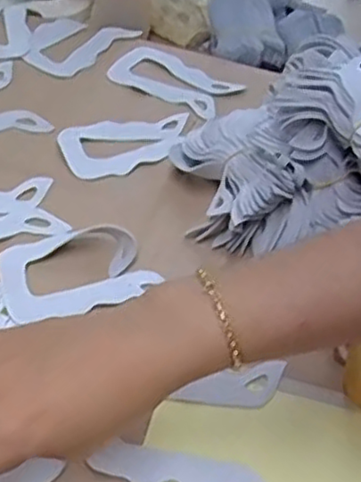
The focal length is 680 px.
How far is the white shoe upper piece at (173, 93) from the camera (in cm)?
68.4
